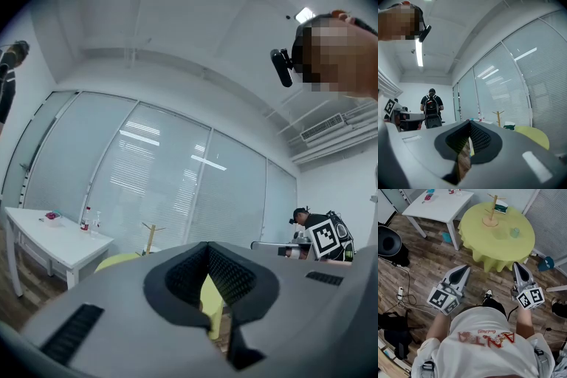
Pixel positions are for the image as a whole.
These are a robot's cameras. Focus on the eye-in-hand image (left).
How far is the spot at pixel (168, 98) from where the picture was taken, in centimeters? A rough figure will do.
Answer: 135
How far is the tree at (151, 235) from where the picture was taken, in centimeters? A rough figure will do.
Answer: 65
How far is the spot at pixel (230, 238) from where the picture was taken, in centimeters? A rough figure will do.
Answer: 122
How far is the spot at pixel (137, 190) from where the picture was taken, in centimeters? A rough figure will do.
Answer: 110
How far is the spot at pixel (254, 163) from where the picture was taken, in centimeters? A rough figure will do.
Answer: 152
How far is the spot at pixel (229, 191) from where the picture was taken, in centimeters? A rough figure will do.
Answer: 132
